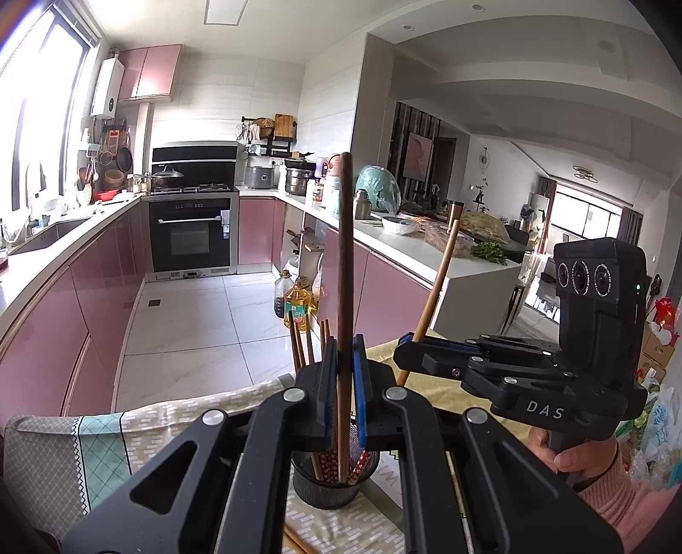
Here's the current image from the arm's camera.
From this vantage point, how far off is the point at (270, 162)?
Somewhere near 254 centimeters.

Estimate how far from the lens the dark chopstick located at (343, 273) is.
Roughly 11 centimeters from the viewpoint.

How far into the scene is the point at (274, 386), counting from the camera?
It's roughly 37 centimeters from the lens.

